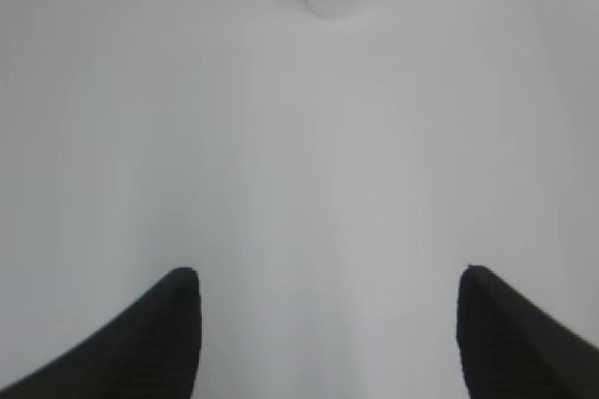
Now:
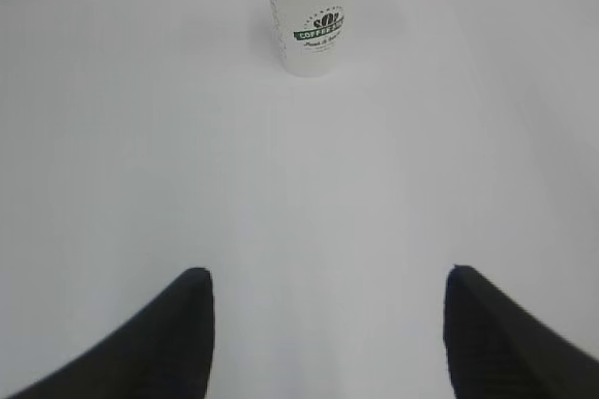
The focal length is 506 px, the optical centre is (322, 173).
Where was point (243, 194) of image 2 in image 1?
[265, 153]
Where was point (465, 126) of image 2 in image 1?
[506, 80]
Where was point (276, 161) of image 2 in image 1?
[300, 117]
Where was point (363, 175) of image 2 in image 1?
[392, 134]
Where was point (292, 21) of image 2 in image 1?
out of view
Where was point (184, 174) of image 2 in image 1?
[204, 129]
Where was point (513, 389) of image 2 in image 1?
on the gripper
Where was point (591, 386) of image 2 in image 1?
on the gripper
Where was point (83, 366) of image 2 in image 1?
on the gripper
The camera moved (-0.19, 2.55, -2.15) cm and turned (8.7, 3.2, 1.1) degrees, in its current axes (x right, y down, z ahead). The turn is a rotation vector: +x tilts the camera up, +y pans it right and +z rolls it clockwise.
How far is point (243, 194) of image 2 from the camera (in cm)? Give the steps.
Match in image 1: (265, 153)
Lens distortion: small
Corrected for the turn = (265, 153) rotated by (-8.7, -3.2, -1.1) degrees = (236, 232)
Disparity in y = 232 - 194 = 38 px
Pixels from centre = 232 - 173 = 59 px
Depth = (focal length * move down - pixels from centre * move ahead) / disparity = (506 * 2.55 - 59 * (-2.15)) / 38 = (1290.3 - (-126.85)) / 38 = 1417.15 / 38 = 37.3 cm
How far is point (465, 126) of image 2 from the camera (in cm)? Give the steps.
Match in image 1: (506, 80)
Lens distortion: small
Corrected for the turn = (506, 80) rotated by (-8.7, -3.2, -1.1) degrees = (471, 156)
Disparity in y = 156 - 126 = 30 px
Pixels from centre = 156 - 173 = -17 px
Depth = (focal length * move down - pixels from centre * move ahead) / disparity = (506 * 2.55 - (-17) * (-2.15)) / 30 = (1290.3 - 36.55) / 30 = 1253.75 / 30 = 41.8 cm
